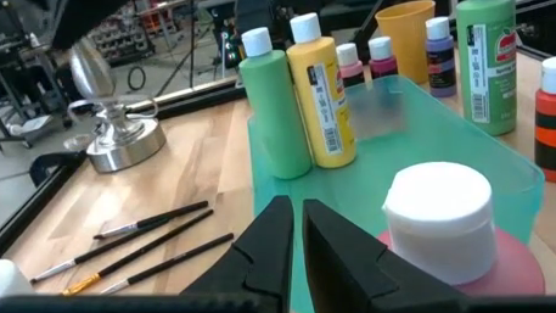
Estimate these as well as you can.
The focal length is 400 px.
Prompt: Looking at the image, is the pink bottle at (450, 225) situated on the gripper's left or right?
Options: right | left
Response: right

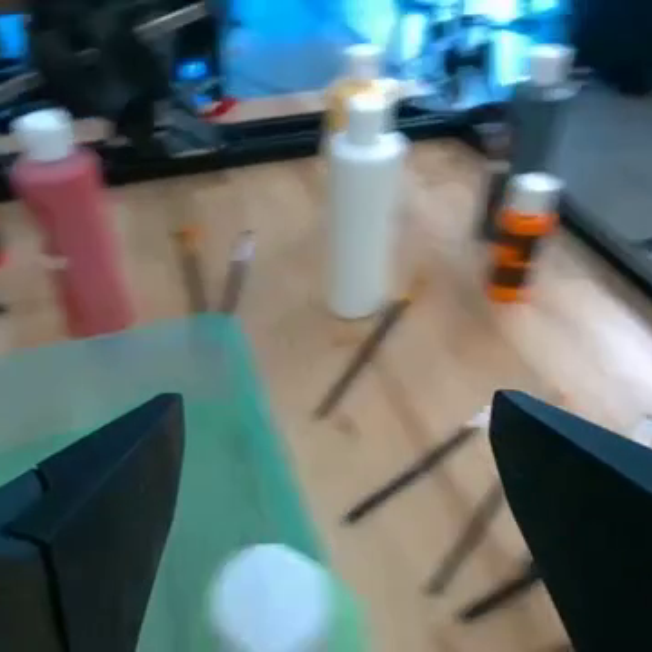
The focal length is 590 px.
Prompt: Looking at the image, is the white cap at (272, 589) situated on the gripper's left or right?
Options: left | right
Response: left

